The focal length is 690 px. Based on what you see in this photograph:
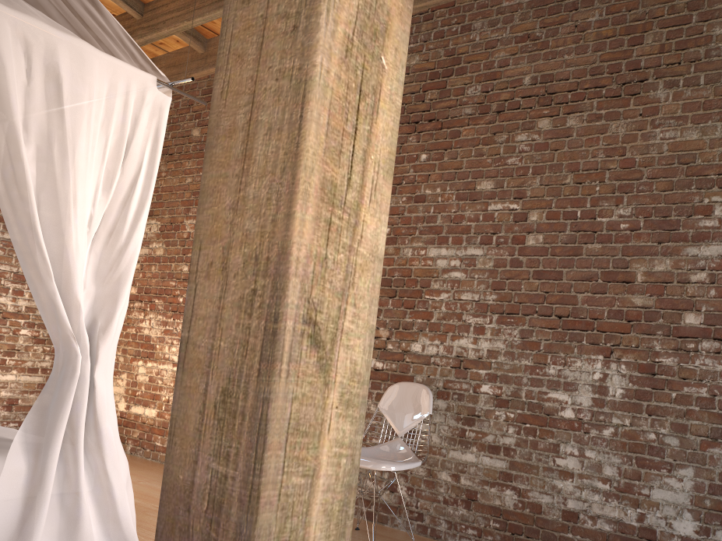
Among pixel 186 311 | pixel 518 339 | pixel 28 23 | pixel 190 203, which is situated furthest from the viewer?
pixel 190 203

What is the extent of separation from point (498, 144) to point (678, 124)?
1.01 m

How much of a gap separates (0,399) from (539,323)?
471 cm

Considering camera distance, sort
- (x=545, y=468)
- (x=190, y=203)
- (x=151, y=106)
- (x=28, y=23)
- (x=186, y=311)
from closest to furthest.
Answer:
(x=186, y=311) < (x=28, y=23) < (x=151, y=106) < (x=545, y=468) < (x=190, y=203)

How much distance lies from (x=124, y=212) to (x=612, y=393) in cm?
247

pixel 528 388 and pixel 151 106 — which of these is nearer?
pixel 151 106

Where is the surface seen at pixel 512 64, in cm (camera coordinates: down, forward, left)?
(-120, 412, -89)

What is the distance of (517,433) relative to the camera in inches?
145

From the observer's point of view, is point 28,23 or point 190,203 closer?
point 28,23

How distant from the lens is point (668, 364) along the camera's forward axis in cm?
327

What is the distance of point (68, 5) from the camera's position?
3009 millimetres

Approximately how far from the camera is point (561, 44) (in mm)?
3943

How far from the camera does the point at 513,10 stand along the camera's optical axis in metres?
4.18

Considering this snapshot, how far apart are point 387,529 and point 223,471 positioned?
9.83 feet

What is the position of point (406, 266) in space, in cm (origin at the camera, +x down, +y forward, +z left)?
(-2, 433, -29)

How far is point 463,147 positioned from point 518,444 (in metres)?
1.81

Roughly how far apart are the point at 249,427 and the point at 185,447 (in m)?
0.18

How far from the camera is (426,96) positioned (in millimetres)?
4469

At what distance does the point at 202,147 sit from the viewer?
5776 millimetres

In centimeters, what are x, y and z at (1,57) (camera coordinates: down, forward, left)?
(-73, 253, 124)

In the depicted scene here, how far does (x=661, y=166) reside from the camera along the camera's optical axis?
3.47 metres

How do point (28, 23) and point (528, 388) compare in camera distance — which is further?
point (528, 388)

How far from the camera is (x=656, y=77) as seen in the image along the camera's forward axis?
3.57m
